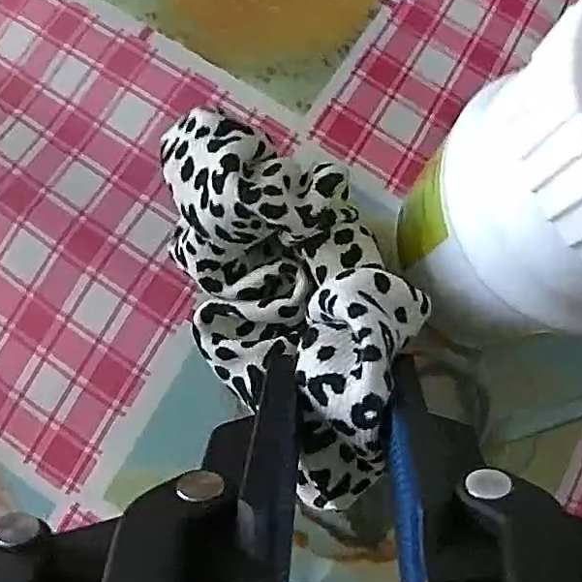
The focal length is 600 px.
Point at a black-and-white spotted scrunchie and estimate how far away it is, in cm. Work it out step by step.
Pixel: (279, 257)
Edge pixels: (203, 352), (373, 239)
Size in pixels = √((373 − 203)² + (352 − 239)²) = 204 px
Actual size ≈ 4.7 cm
Distance from the camera = focal length × actual size ÷ size in pixels = 600 × 4.7 ÷ 204 = 13.8 cm
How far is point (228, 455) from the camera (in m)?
0.09
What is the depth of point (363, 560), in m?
0.14
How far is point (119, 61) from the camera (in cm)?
17.2
